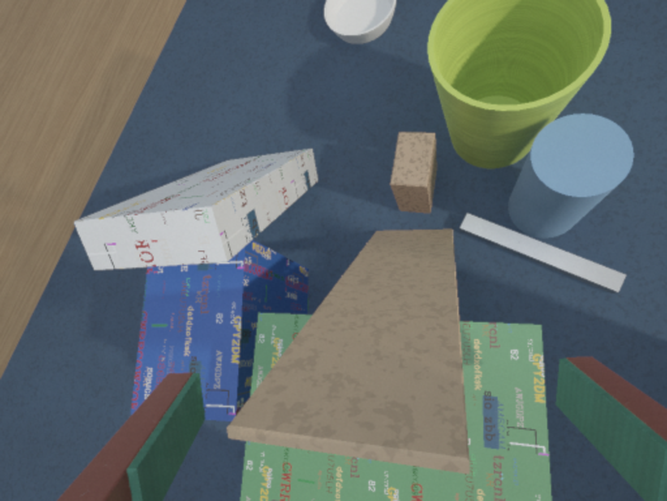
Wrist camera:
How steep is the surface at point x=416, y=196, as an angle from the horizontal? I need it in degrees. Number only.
90

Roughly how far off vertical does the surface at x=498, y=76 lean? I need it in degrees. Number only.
8

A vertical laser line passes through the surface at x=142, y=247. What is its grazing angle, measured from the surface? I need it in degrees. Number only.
54

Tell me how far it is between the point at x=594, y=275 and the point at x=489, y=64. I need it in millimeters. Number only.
158

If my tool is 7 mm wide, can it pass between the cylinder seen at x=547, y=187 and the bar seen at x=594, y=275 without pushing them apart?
No.

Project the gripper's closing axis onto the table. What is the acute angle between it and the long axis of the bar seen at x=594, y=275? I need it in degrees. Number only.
31

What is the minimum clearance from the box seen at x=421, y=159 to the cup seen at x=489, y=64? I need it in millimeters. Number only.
11

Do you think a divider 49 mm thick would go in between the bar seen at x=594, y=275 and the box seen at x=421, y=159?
No.

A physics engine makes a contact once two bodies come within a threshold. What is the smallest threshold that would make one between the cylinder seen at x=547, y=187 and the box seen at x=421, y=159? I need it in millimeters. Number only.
53

